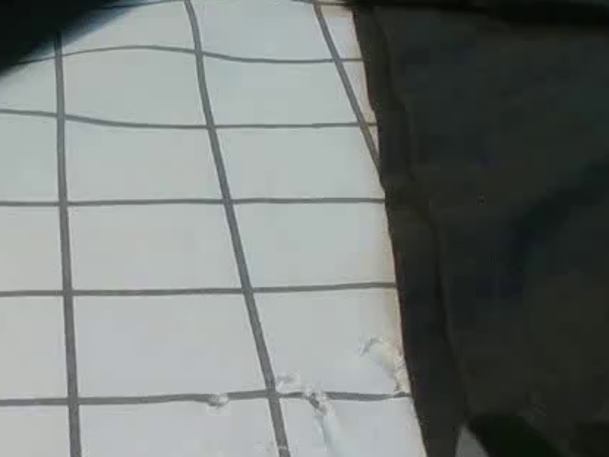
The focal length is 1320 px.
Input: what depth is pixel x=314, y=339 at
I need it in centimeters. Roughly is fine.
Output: 35 centimeters
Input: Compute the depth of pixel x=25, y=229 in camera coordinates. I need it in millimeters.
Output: 367 millimeters
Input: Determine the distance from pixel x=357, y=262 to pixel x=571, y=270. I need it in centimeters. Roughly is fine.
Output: 6 centimeters
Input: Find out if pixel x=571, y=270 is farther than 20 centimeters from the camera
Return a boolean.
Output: true
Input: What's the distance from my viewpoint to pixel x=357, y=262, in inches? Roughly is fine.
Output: 15 inches
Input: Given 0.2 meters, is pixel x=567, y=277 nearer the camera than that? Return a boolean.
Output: false
